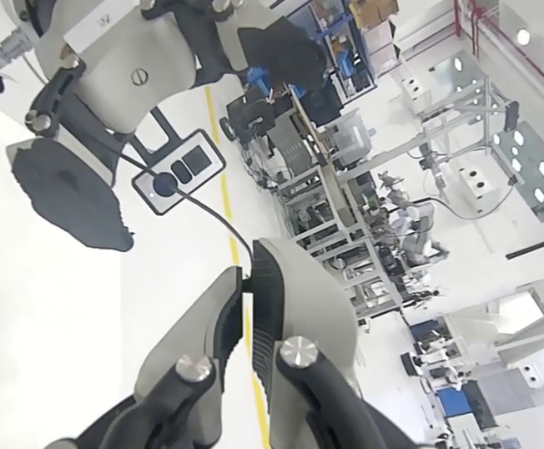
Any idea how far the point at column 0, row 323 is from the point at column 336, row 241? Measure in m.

4.06 m

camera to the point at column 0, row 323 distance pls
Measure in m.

0.36 m

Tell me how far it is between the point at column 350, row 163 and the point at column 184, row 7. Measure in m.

4.83 m

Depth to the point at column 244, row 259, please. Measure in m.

2.91 m

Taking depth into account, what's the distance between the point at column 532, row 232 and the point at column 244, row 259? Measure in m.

6.66 m

